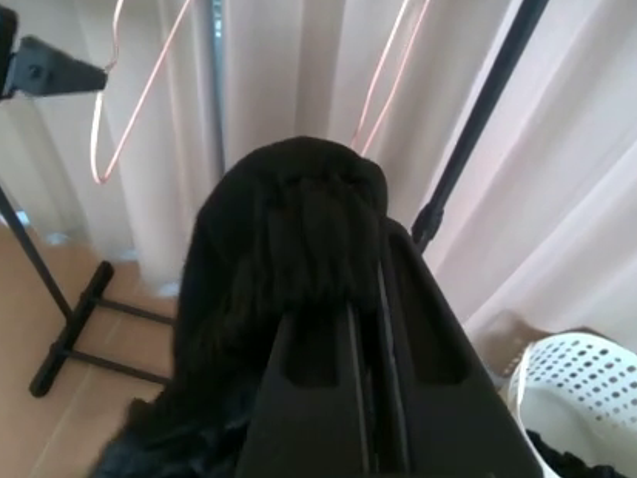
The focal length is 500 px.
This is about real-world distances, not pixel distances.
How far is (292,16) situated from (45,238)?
3.743ft

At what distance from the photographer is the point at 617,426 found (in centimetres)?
123.9

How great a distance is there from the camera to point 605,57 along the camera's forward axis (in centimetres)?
64.4

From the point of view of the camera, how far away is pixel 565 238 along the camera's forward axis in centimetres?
89.8

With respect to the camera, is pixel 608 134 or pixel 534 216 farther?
pixel 534 216

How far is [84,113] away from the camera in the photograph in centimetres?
101.8

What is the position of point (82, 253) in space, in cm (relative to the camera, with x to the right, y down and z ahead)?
(-70.3, 4.4, 149.7)

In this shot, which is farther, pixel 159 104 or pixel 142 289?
pixel 142 289

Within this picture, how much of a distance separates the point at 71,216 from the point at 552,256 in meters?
1.257

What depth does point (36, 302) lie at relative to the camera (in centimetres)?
139.3

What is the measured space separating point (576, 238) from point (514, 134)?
0.799 ft

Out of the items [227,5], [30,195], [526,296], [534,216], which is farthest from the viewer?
[30,195]

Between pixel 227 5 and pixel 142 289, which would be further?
pixel 142 289

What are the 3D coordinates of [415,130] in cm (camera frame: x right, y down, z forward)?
(16.0, -17.8, 82.9)

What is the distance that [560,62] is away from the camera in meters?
0.698

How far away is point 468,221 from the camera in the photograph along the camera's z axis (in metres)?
1.019

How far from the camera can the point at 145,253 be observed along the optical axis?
4.287 feet

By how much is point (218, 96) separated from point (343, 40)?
0.828ft

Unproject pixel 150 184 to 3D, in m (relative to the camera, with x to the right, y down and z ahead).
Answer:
(-0.369, -0.120, 1.110)

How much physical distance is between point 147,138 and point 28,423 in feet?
2.541

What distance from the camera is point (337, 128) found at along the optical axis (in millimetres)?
823

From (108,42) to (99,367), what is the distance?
0.852 m

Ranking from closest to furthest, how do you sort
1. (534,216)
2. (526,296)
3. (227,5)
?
(227,5) → (534,216) → (526,296)
